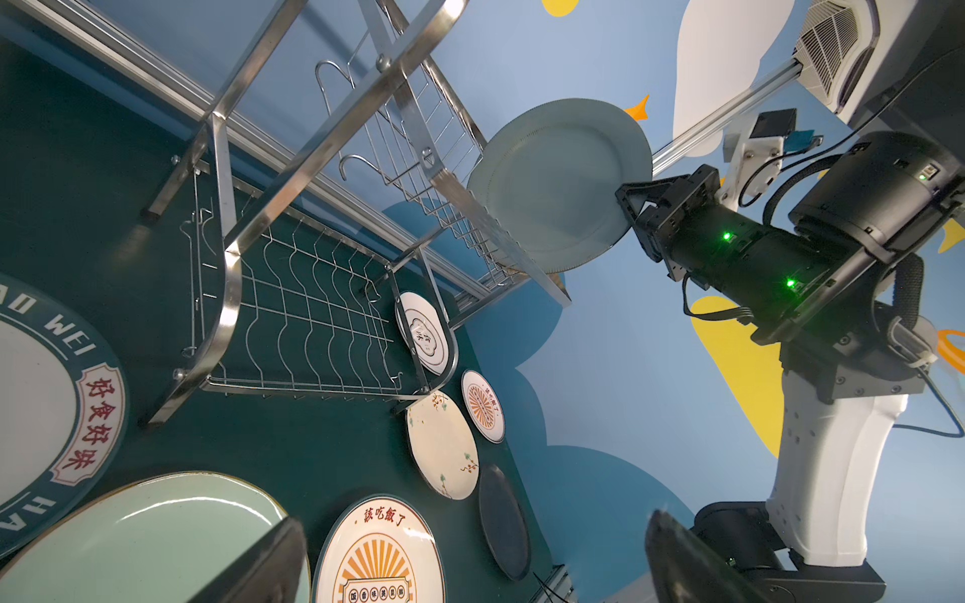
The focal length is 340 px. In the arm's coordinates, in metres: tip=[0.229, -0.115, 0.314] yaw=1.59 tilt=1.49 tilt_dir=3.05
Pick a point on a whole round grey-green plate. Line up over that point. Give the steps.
Whole round grey-green plate: at (561, 158)
Spot straight below the gripper: below the image
Offset right in the image: about 0.042 m
Offset up in the image: about 0.371 m
Image right, in the arm's axes = (cos(yaw), sin(yaw)) = (cos(1.59), sin(1.59)) = (-0.019, 1.000)
Image up, in the arm's axes = (-sin(yaw), cos(yaw)) = (-1.000, -0.019)
Move = offset right * image right + offset up * image up = 0.042 * (-0.019, 1.000) + 0.371 * (-1.000, -0.019) = (-0.372, 0.035) m
Goal = tip + move = (0.229, -0.115) + (-0.372, 0.035) = (-0.143, -0.080) m
Length of the move = sqrt((-0.372)^2 + 0.035^2) = 0.374 m
Lined up before moving (within 0.02 m)? 0.374 >= 0.02, so no
